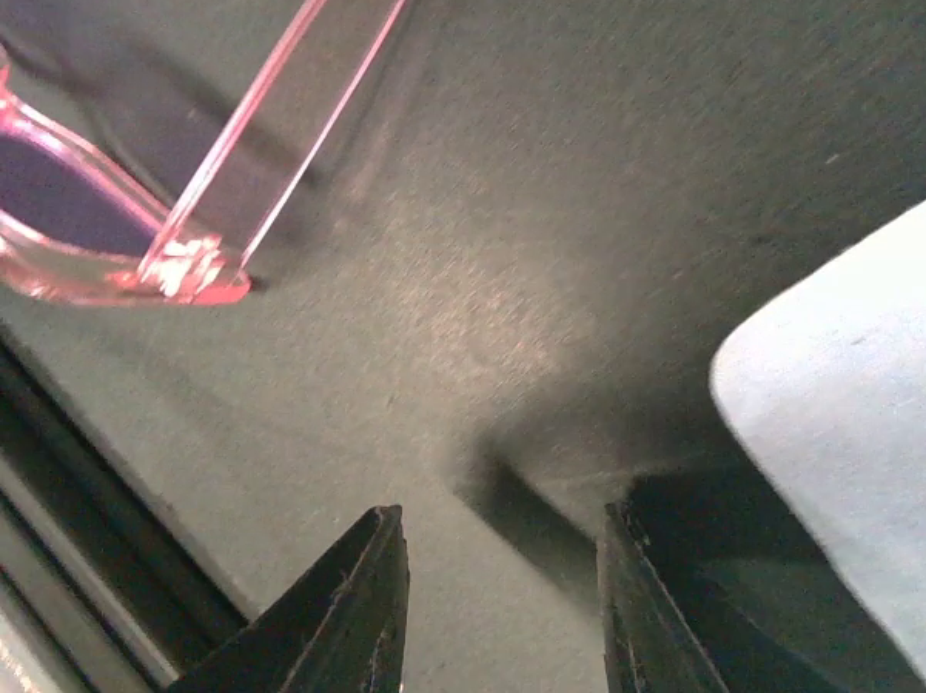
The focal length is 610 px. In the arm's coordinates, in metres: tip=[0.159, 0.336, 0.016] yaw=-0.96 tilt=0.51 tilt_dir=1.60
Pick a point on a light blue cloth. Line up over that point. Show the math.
Light blue cloth: pixel (851, 385)
Where the gripper would land: (522, 514)
Error right in the picture: about 0.046 m
Error up in the picture: about 0.029 m
Picture right, in the arm's axes = (cos(yaw), sin(yaw)) = (cos(-0.96), sin(-0.96)) = (0.574, -0.819)
Picture up, in the arm's axes = (-sin(yaw), cos(yaw)) = (0.819, 0.574)
Move = error right * picture right + error up * picture up = 0.046 * (0.574, -0.819) + 0.029 * (0.819, 0.574) = (0.050, -0.021) m
New position = tip + move = (0.159, 0.336) + (0.050, -0.021) = (0.209, 0.315) m
Length of the move = sqrt(0.050^2 + (-0.021)^2) = 0.054 m
Lined up to begin with (within 0.02 m)? 0.054 >= 0.02, so no
